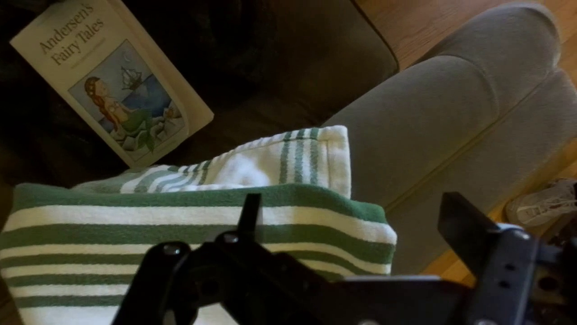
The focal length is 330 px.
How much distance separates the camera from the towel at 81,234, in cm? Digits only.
20
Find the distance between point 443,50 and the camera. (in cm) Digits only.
33
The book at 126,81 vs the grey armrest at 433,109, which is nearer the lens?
grey armrest
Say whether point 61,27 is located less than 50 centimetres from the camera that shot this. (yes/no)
yes
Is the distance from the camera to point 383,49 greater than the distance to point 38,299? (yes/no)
yes
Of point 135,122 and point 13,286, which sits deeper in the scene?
point 135,122
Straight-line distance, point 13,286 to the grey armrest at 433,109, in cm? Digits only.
32
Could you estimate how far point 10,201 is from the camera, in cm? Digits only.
39
